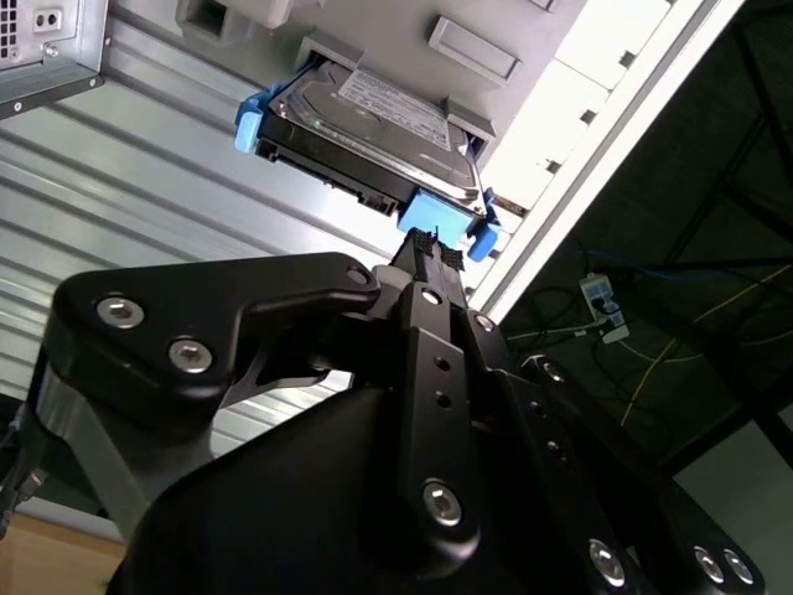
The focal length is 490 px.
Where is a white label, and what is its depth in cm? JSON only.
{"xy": [397, 107], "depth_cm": 26.4}
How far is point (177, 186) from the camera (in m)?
0.373
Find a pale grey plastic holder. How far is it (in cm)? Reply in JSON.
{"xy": [496, 56], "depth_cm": 29.9}
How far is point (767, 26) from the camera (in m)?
0.981
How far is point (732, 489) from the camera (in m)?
1.485
